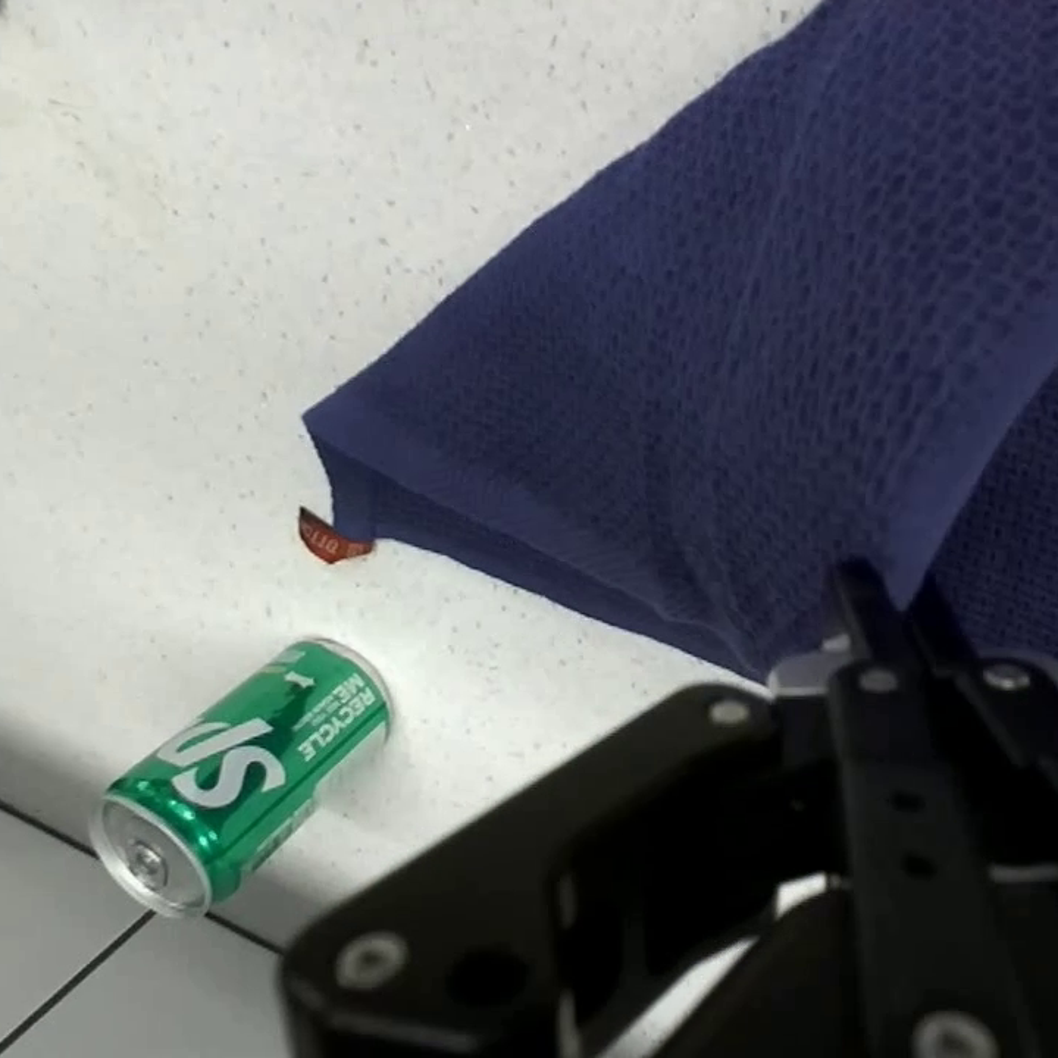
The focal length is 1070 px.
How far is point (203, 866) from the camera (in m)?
0.36
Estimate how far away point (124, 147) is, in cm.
38.0
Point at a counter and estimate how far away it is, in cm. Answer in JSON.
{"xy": [33, 382], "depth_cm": 45.6}
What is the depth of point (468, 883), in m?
0.09
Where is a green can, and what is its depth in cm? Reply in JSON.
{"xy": [250, 778], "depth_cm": 38.4}
